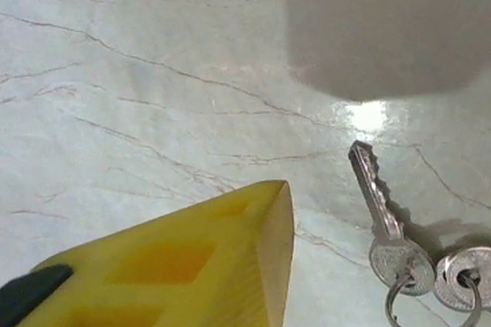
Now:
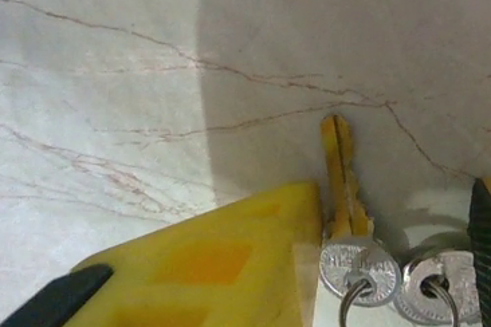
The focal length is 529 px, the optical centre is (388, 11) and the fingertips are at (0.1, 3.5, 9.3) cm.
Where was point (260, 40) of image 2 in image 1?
[321, 96]
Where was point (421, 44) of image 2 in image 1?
[438, 103]
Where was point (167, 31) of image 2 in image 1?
[256, 87]
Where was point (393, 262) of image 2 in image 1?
[428, 259]
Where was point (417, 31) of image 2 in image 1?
[435, 93]
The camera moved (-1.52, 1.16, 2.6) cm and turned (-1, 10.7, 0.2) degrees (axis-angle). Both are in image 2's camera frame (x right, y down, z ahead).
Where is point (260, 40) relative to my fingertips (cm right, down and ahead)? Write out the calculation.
In image 1: (321, 96)
Lens distortion: small
With the camera's turn undone = (321, 96) rotated by (1, -10.7, -0.2) degrees = (218, 90)
Shift in y = 90 − 40 = 50 px
Pixels from centre = 90 − 11 = 79 px
Depth = (focal length × move down − pixels from centre × move ahead) ÷ shift = (529 × 1.16 − 79 × 2.6) ÷ 50 = (613.64 − 205.4) ÷ 50 = 408.24 ÷ 50 = 8.2 cm
Right of the camera = (x − centre x) × depth ÷ focal length = (260 − 388) × 8.2 ÷ 529 = -2.0 cm
Down from the camera = (y − centre y) × depth ÷ focal length = (40 − 11) × 8.2 ÷ 529 = 0.4 cm
Offset = (right, down, depth) − fingertips = (-2.0, 0.4, 8.2) − (0.1, 3.5, 9.3) = (-2.1, -3.1, -1.1) cm
Is that point where the fingertips would close? no
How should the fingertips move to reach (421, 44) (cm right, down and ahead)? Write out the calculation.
In image 1: (438, 103)
Lens distortion: small
With the camera's turn undone = (438, 103) rotated by (1, -10.7, -0.2) degrees = (339, 93)
Shift in x = 339 − 421 = -82 px
Pixels from centre = 339 − 388 = -49 px
Depth = (focal length × move right − pixels from centre × move ahead) ÷ shift = (529 × (-1.52) − (-49) × 2.6) ÷ (-82) = (-804.08 − (-127.4)) ÷ (-82) = -676.68 ÷ (-82) = 8.3 cm
Right of the camera = (x − centre x) × depth ÷ focal length = (421 − 388) × 8.3 ÷ 529 = 0.5 cm
Down from the camera = (y − centre y) × depth ÷ focal length = (44 − 11) × 8.3 ÷ 529 = 0.5 cm
Offset = (right, down, depth) − fingertips = (0.5, 0.5, 8.3) − (0.1, 3.5, 9.3) = (0.4, -3.0, -1.0) cm
Is that point where the fingertips would close? no
